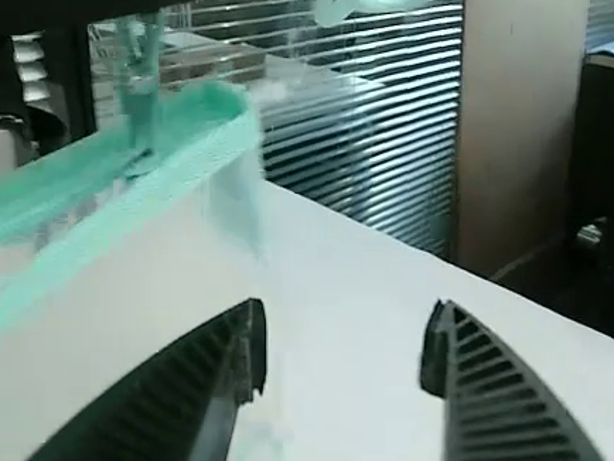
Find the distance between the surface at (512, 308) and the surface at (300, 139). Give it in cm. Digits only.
60.3
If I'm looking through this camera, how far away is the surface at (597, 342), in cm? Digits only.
53.5
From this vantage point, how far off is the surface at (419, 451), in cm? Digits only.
42.9
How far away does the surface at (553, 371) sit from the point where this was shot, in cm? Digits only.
50.3
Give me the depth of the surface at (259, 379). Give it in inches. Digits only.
5.1
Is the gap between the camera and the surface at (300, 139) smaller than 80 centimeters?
nope
